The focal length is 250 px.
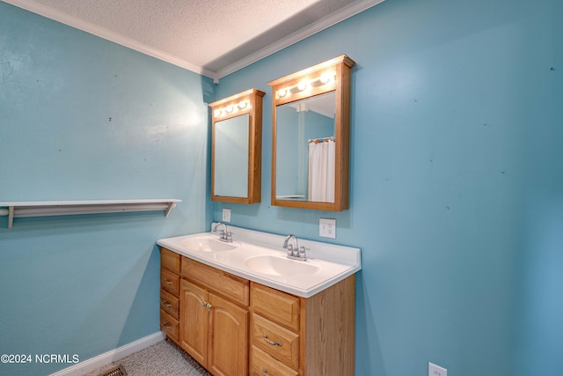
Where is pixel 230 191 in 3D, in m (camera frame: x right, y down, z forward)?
(-0.47, 0.03, 2.27)

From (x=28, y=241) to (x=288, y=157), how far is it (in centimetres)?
174

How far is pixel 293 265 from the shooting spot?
160cm

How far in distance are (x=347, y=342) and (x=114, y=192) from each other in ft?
6.19

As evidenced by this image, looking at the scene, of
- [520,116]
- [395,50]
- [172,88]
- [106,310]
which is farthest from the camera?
[172,88]

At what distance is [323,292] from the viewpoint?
1225mm

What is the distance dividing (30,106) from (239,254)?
1613mm

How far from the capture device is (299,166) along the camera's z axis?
5.84 ft

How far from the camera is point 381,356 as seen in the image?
1393 millimetres

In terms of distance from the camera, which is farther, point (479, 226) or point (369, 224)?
point (369, 224)

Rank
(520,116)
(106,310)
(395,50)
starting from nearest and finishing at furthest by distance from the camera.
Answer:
(520,116), (395,50), (106,310)

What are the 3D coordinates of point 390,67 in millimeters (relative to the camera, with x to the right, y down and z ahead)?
(615, -682, 1420)

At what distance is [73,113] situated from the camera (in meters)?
1.72

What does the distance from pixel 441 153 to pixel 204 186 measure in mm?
1961

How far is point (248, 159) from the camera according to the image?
6.89 ft

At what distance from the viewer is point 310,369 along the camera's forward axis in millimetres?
1143

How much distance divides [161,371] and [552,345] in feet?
7.13

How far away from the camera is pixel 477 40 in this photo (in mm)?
1159

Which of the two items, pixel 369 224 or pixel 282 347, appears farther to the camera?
pixel 369 224

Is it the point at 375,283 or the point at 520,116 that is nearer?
the point at 520,116

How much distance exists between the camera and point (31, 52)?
1.57m

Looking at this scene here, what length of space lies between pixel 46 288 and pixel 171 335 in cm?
91

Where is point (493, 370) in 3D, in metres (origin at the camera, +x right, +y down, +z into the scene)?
(0.92, 0.79, 1.09)
